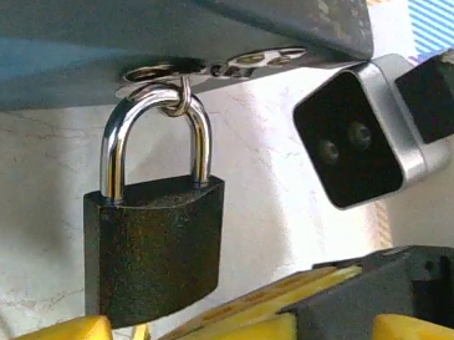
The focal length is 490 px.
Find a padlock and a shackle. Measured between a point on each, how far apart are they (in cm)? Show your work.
Padlock: at (151, 232), depth ≈ 9.9 cm
Shackle: at (153, 95), depth ≈ 9.8 cm
Offset in the image plane ≈ 2.8 cm
Depth offset = 9.9 − 9.8 = 0.1 cm
Distance = √(offset in the image plane² + depth offset²) = √(2.8² + 0.1²) = 2.8 cm
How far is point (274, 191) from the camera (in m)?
0.272
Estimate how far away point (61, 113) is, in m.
0.131
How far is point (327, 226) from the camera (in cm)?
36.6
